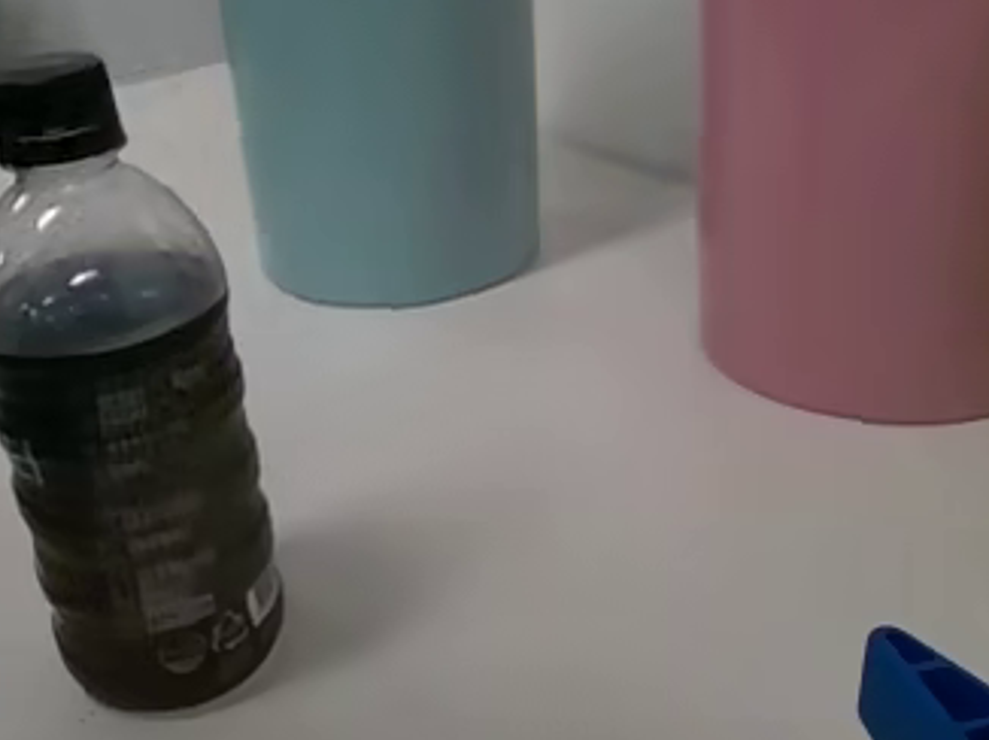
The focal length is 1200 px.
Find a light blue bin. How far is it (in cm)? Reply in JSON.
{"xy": [377, 10], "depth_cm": 51.6}
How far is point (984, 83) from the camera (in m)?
0.392
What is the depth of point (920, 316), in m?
0.435
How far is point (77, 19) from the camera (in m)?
1.535
